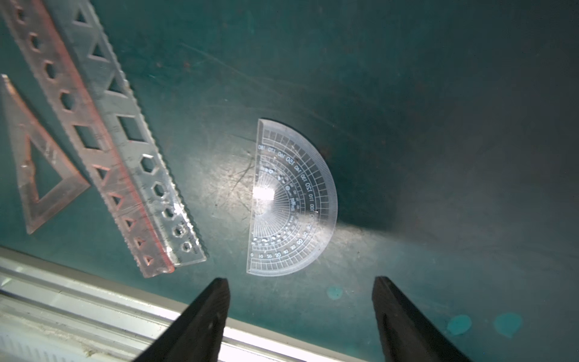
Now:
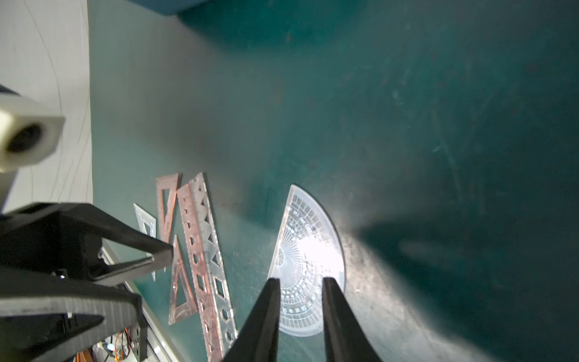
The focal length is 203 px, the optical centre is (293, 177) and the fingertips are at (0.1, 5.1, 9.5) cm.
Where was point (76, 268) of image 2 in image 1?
out of view
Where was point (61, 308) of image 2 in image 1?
out of view
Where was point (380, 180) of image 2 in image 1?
out of view
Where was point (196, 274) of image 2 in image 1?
[74, 126]
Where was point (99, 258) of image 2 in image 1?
out of view
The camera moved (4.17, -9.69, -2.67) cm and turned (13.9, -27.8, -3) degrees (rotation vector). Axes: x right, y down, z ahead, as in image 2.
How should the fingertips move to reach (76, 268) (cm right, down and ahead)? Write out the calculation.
Same point in image 1: out of view, so can't triangulate
Estimated depth: about 14.2 cm
Right of the camera: about -15.2 cm
Down from the camera: about 5.9 cm
From the fingertips = (right, down, depth) - fingertips = (-15.2, 5.9, 14.2) - (0.1, 5.1, 9.5) = (-15.3, 0.8, 4.7) cm
Between the fingers? no
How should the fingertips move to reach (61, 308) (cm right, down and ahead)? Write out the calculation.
Same point in image 1: out of view, so can't triangulate
Estimated depth: about 10.4 cm
Right of the camera: about -11.9 cm
Down from the camera: about 6.3 cm
From the fingertips = (right, down, depth) - fingertips = (-11.9, 6.3, 10.4) - (0.1, 5.1, 9.5) = (-12.0, 1.2, 0.9) cm
Between the fingers? no
